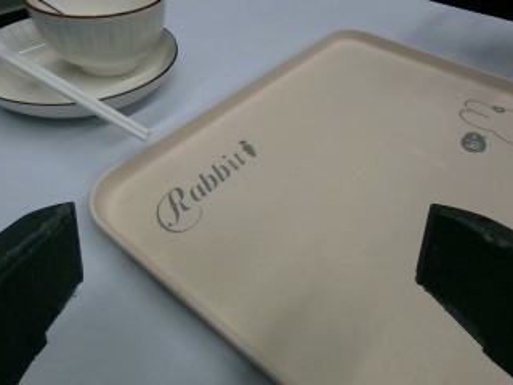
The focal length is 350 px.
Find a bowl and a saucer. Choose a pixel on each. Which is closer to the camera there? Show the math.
Bowl: at (101, 32), depth ≈ 26.7 cm
Saucer: at (4, 84), depth ≈ 30.6 cm
Compare the depths: 26.7 < 30.6
Answer: bowl
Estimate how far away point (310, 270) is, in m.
0.208
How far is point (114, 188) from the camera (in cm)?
24.3
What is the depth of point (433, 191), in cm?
25.6
